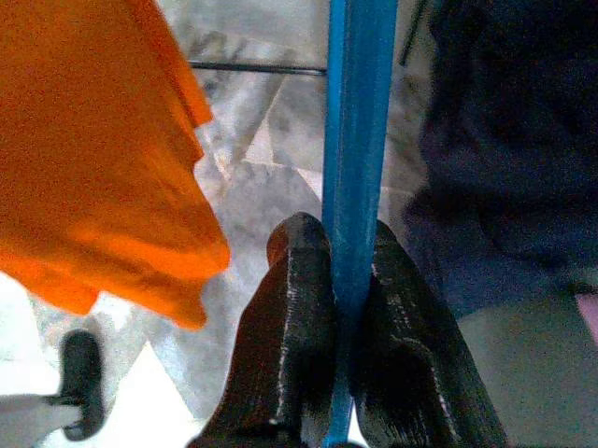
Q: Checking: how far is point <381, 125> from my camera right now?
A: 2.4 in
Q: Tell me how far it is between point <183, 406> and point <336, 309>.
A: 27.0 in
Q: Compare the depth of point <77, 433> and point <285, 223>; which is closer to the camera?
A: point <285, 223>
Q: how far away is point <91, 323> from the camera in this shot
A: 26.2 in
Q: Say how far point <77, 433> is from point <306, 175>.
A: 23.4 in
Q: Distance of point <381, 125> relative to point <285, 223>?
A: 1.4 in
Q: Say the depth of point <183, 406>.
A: 25.5 in
